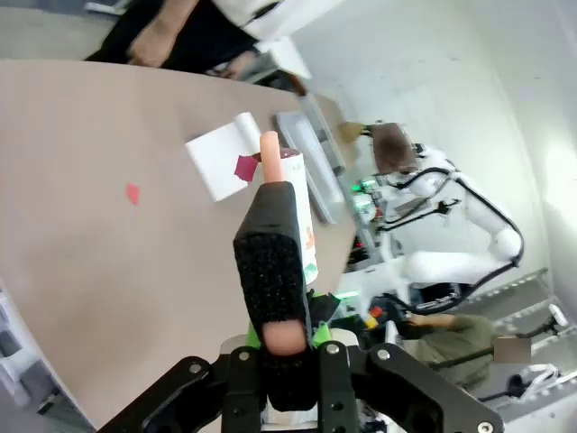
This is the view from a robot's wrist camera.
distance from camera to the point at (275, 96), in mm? 979 mm
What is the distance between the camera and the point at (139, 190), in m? 0.356 m
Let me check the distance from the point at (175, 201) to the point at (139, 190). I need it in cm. 6.1 cm
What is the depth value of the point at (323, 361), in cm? 10.1 cm
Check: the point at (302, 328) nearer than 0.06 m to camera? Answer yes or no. no
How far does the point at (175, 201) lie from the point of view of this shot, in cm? 41.0 cm
